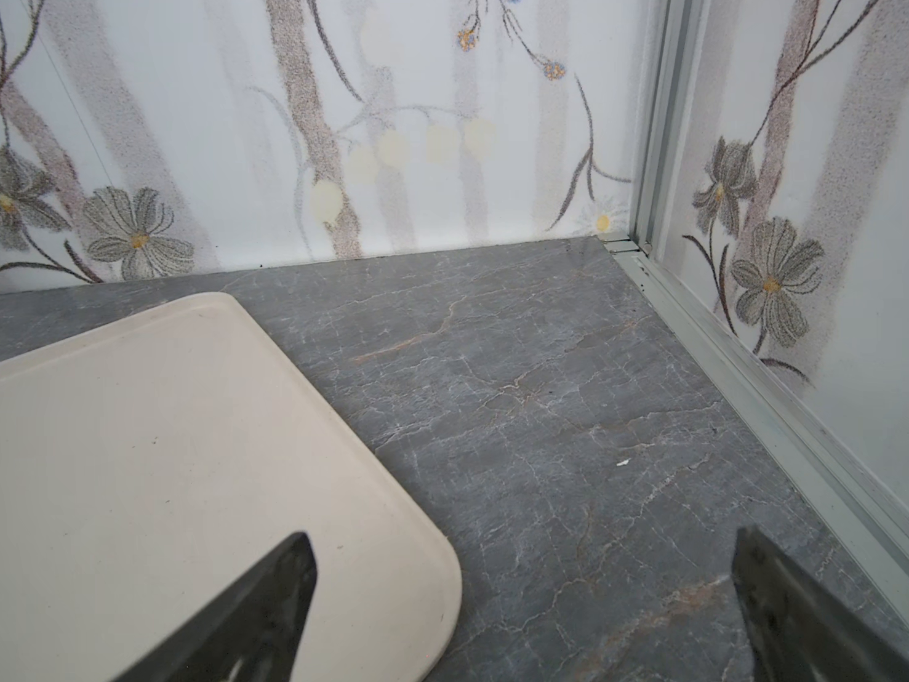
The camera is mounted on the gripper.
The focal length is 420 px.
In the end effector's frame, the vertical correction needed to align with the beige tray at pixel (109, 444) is 101 millimetres down.
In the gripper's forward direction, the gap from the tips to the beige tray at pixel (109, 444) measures 146 millimetres.
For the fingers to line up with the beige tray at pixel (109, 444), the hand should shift 270 millimetres left.
